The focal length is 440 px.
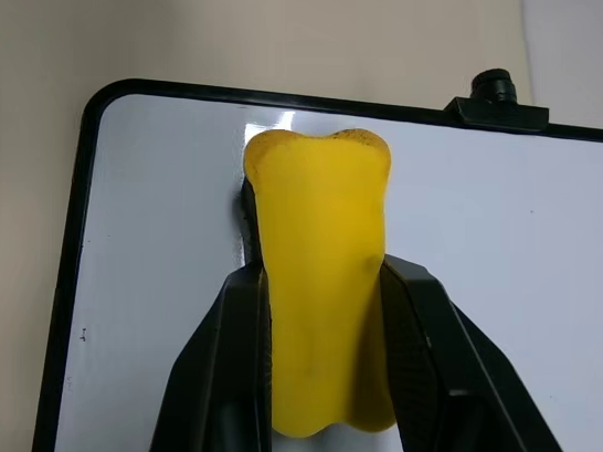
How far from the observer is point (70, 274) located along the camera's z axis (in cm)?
9.6

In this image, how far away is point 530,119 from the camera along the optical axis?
13.7 centimetres

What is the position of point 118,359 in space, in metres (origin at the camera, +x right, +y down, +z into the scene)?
(-0.041, 0.030, 0.094)

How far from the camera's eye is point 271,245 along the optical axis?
9.4 cm

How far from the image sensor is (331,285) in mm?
91

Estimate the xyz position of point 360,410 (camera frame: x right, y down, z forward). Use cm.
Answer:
(1.3, 4.0, 9.3)

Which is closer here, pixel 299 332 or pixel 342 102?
pixel 299 332

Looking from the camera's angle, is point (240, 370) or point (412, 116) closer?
point (240, 370)

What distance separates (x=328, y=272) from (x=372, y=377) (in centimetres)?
2.5

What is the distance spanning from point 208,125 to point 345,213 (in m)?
0.04

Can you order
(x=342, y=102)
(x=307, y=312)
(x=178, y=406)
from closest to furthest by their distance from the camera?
(x=178, y=406) → (x=307, y=312) → (x=342, y=102)

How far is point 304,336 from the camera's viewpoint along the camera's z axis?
0.296 ft

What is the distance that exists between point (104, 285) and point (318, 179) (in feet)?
0.18

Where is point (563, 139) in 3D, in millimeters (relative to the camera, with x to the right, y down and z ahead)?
(81, -27, 138)

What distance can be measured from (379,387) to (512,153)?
0.272 feet

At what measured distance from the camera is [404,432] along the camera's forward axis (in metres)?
0.08

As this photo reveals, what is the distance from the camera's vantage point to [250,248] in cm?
10.5

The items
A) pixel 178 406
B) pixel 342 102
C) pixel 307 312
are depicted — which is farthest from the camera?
pixel 342 102

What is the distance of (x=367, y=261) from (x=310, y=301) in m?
0.01

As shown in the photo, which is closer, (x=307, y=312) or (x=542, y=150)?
(x=307, y=312)

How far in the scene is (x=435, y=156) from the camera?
12.6 centimetres

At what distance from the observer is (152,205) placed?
0.10 m
